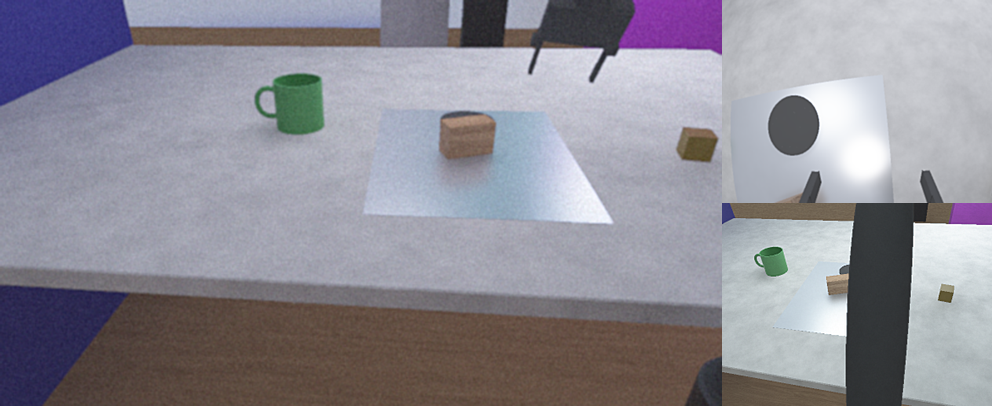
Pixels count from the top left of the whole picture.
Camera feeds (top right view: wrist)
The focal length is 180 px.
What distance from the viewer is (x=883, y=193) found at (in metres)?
0.235

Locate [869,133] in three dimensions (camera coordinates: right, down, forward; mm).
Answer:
(19, 47, 257)

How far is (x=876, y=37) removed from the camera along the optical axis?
29.0cm

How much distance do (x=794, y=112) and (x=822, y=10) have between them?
20.3cm

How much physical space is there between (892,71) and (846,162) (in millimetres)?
155

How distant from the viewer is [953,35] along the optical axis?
26.8 centimetres

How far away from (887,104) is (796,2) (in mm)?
300

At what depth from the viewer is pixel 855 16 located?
1.009 ft

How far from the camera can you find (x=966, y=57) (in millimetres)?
256

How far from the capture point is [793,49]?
316 millimetres

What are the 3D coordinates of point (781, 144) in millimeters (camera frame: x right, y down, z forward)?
(-127, 68, 275)

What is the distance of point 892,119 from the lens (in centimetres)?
25.7

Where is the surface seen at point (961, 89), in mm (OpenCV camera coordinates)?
(161, -21, 247)

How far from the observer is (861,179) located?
0.246 metres

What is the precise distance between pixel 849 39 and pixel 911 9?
0.415ft

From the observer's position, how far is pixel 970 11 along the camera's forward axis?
273 mm
